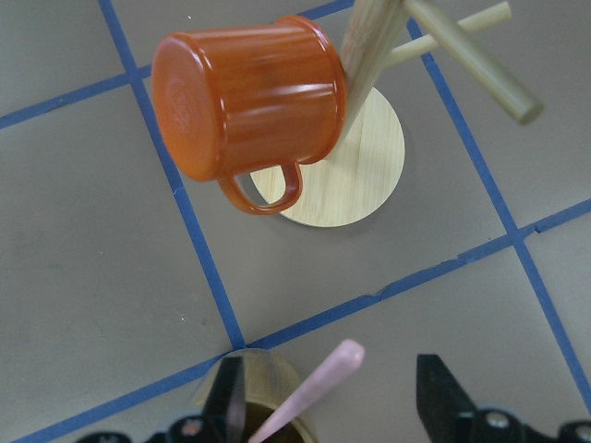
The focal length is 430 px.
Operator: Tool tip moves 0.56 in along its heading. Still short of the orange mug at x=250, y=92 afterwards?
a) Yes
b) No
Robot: a
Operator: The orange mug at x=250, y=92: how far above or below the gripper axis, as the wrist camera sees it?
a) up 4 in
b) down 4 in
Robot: a
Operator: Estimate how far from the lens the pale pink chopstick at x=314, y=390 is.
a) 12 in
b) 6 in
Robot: b
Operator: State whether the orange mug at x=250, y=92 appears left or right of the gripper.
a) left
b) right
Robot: a
